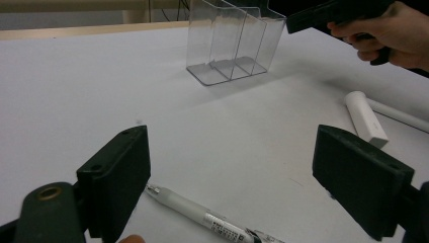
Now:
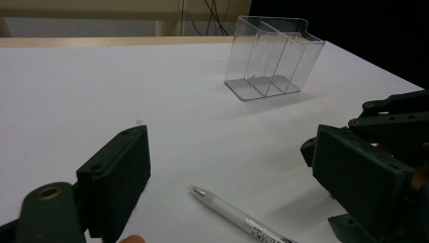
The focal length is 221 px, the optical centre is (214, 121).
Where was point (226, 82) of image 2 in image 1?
[187, 68]
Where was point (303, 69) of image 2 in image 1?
[267, 48]
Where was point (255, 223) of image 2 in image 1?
[215, 217]
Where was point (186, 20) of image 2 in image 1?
[154, 8]
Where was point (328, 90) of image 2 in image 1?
[296, 69]
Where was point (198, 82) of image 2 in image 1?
[158, 70]
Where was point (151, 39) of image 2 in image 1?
[107, 28]
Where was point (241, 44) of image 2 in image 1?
[198, 25]
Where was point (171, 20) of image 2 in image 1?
[139, 9]
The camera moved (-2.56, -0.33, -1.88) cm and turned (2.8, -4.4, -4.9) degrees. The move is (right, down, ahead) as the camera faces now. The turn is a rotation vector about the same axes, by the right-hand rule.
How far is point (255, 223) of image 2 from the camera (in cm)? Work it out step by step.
Match in image 1: (215, 217)
Lens distortion: small
Without the rotation = (215, 217) rotated by (-2.8, 4.4, 4.9) degrees = (223, 231)
Disparity in x = 223 - 255 = -32 px
Pixels from centre = 223 - 214 = 9 px
Depth = (focal length * move right - pixels from centre * move ahead) / disparity = (221 * (-2.56) - 9 * (-1.88)) / (-32) = (-565.76 - (-16.92)) / (-32) = -548.84 / (-32) = 17.2 cm
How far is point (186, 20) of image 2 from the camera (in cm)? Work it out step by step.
Match in image 1: (154, 8)
Lens distortion: small
Without the rotation = (154, 8) rotated by (-2.8, 4.4, 4.9) degrees = (182, 19)
Disparity in x = 182 - 186 = -4 px, too small to triangulate
Depth: about 169.3 cm
